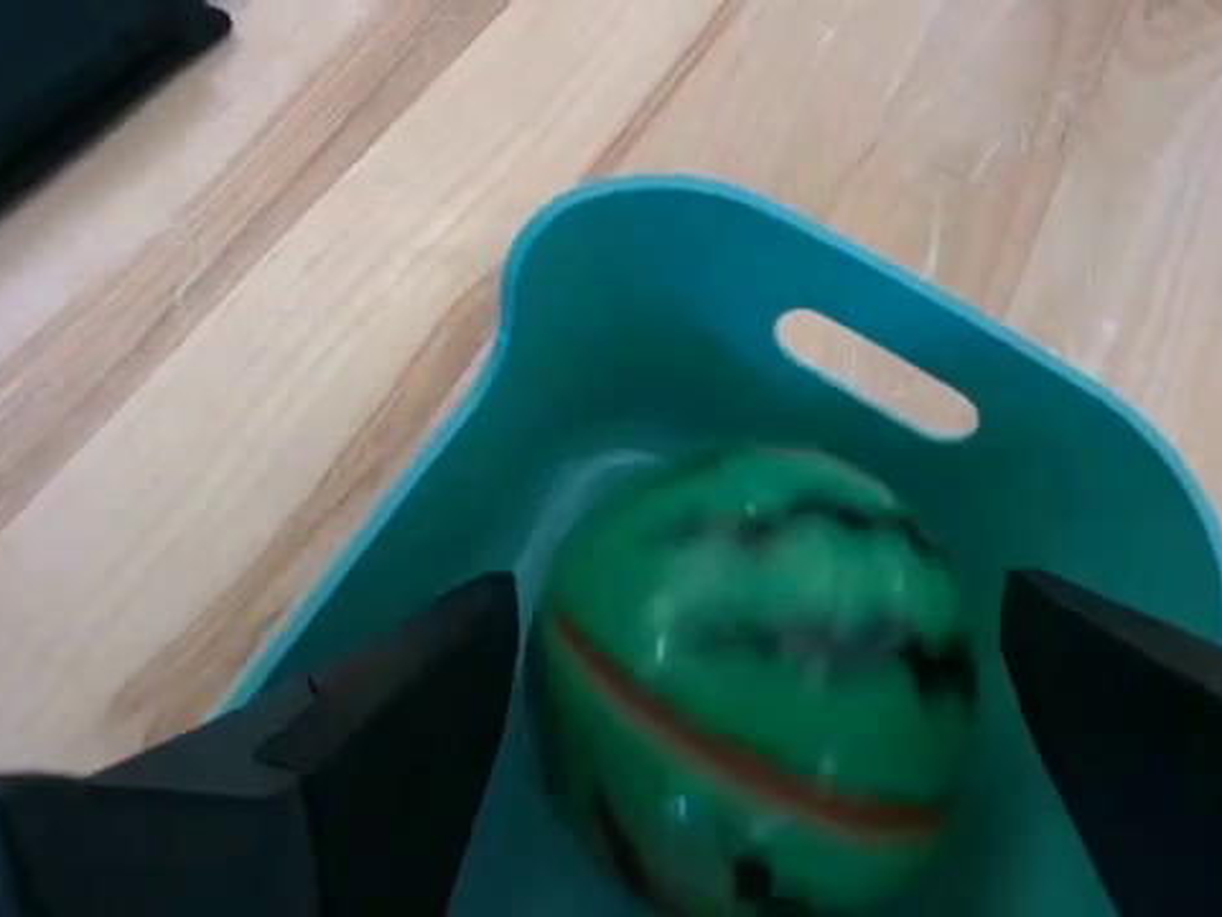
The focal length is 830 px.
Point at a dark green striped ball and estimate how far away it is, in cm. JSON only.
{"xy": [749, 668], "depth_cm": 9.5}
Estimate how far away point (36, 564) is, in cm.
13.7
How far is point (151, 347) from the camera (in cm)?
15.5
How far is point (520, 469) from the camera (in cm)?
14.3
